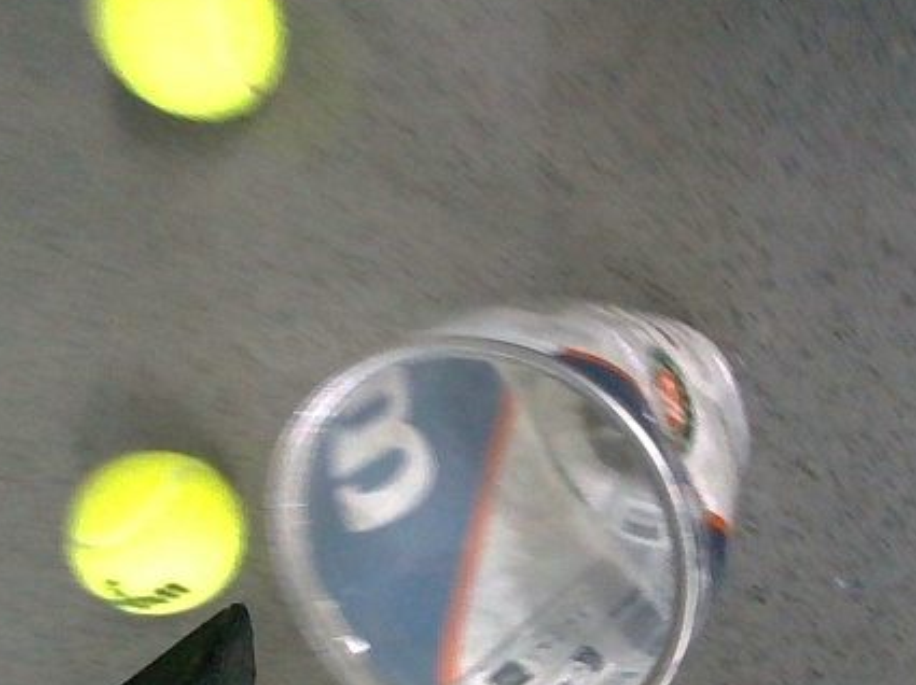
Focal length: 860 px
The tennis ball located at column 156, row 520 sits eleven inches from the gripper's fingertips.
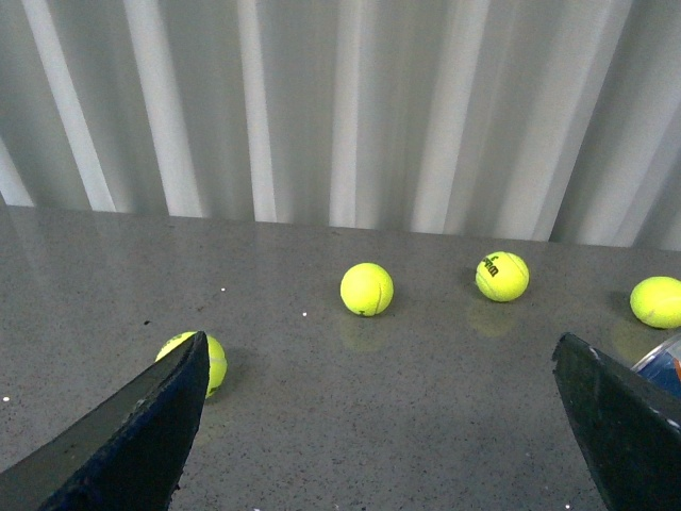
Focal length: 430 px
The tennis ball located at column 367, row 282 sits seventeen inches from the gripper's fingertips.
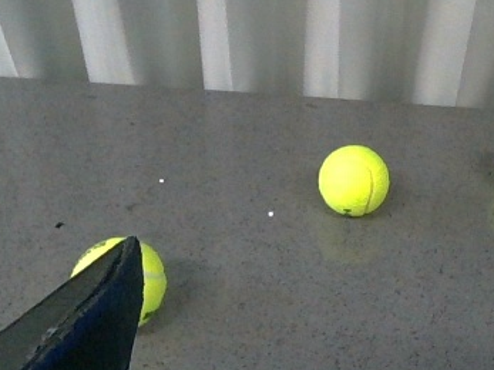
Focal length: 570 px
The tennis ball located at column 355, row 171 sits seventeen inches from the gripper's fingertips.
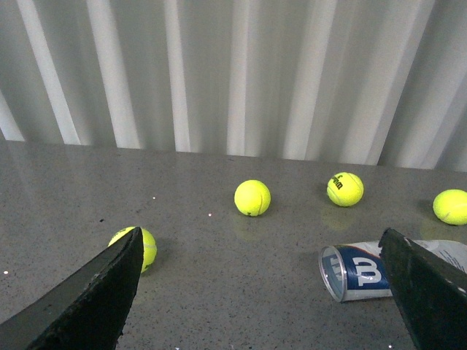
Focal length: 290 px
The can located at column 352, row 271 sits thirteen inches from the gripper's fingertips.
